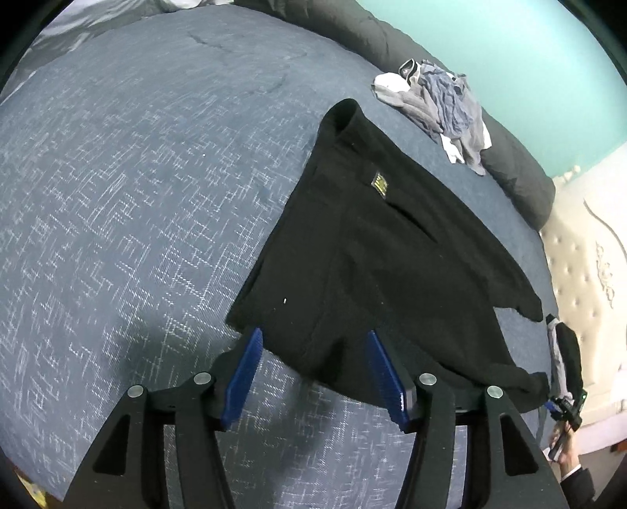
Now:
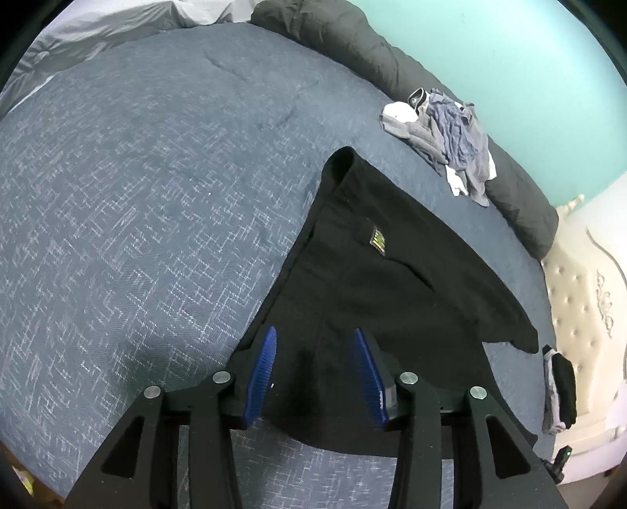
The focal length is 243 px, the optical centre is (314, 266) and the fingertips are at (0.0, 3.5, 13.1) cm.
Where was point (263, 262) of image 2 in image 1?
[265, 220]
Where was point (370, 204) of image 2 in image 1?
[376, 149]
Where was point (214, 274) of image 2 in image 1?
[212, 235]
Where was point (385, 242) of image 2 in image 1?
[386, 187]
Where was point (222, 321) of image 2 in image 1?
[223, 285]
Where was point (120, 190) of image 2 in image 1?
[108, 159]
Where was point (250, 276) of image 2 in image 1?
[251, 236]
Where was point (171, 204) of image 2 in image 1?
[162, 168]
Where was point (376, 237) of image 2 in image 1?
[378, 180]
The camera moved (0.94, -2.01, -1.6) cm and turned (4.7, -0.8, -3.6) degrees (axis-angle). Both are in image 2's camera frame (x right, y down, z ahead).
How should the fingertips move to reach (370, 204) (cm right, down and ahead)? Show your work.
Match in image 1: (376, 149)
Lens distortion: too large to triangulate
Depth by eye ≈ 30.6 cm
Right of the camera ≈ 7.4 cm
Down from the camera ≈ -8.2 cm
From the fingertips = (right, down, depth) - fingertips = (7.4, -8.2, 30.6) - (0.0, 3.5, 13.1) = (7.4, -11.7, 17.5) cm
Is that point where the fingertips would close? no
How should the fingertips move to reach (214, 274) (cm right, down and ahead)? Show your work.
Match in image 1: (212, 235)
Lens distortion: too large to triangulate
Depth by eye ≈ 18.2 cm
Right of the camera ≈ -8.0 cm
Down from the camera ≈ 0.6 cm
From the fingertips = (right, down, depth) - fingertips = (-8.0, 0.6, 18.2) - (0.0, 3.5, 13.1) = (-8.0, -2.9, 5.1) cm
Is that point where the fingertips would close? no
